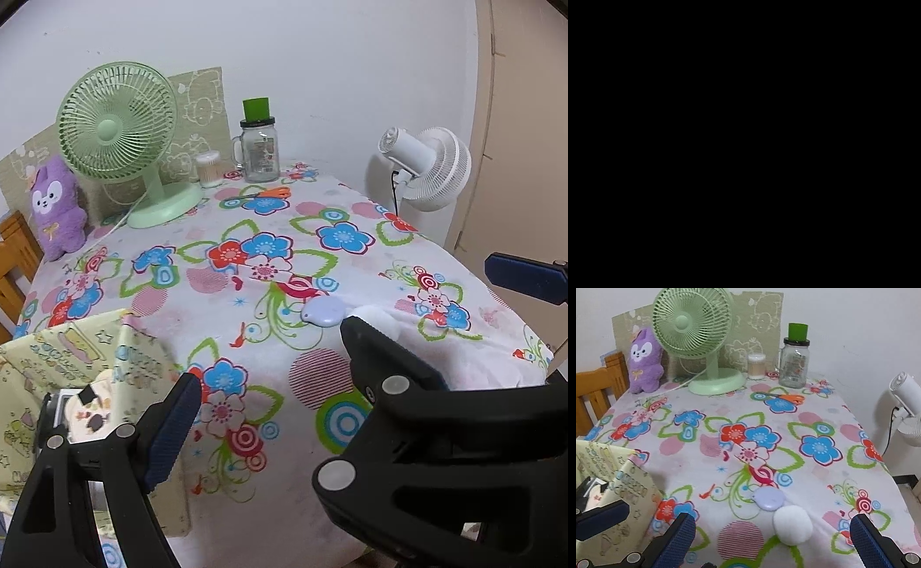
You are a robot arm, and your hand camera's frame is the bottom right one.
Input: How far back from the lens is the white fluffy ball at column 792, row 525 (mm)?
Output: approximately 215mm
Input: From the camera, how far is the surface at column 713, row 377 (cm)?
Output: approximately 57.7cm
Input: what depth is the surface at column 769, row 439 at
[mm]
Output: approximately 374mm
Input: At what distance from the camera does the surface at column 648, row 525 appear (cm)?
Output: approximately 23.1cm
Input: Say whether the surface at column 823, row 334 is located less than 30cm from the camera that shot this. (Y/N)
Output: N
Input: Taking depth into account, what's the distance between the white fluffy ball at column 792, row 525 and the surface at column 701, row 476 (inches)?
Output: approximately 6.3in
